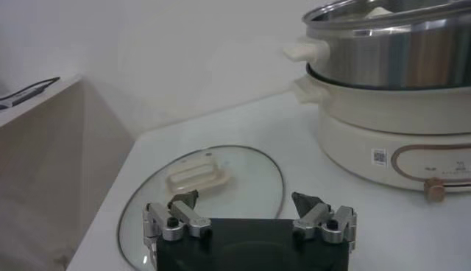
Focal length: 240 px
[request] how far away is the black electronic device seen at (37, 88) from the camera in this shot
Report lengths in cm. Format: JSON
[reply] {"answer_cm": 49.0}
